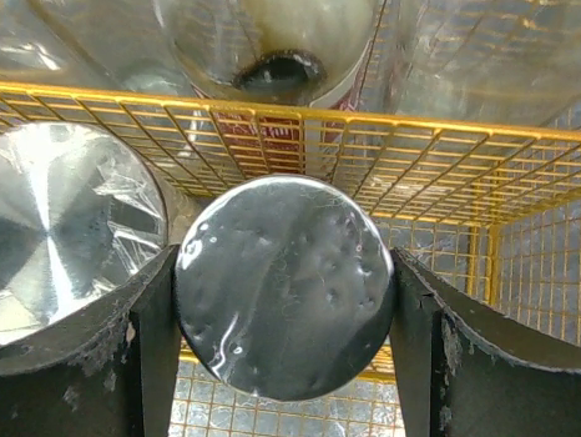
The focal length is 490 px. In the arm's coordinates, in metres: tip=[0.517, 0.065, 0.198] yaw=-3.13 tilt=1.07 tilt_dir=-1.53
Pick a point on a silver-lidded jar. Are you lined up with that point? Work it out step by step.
Silver-lidded jar: pixel (286, 265)
Spot straight below the gripper: (285, 260)
Error right in the image ≈ 0.002 m
Error up in the image ≈ -0.003 m
Image right, in the arm's axes = (cos(yaw), sin(yaw)) = (cos(-3.13), sin(-3.13)) = (-1.000, -0.012)
Image up, in the arm's axes = (-sin(yaw), cos(yaw)) = (0.012, -1.000)
Move = error right · image right + error up · image up = 0.002 · (-1.000, -0.012) + (-0.003) · (0.012, -1.000) = (-0.002, 0.003) m
New position = tip + move = (0.517, 0.065) + (-0.002, 0.003) = (0.515, 0.068) m
Distance to move = √((-0.002)² + 0.003²) = 0.004 m
Lined up (within 0.02 m)? 0.004 < 0.02, so yes
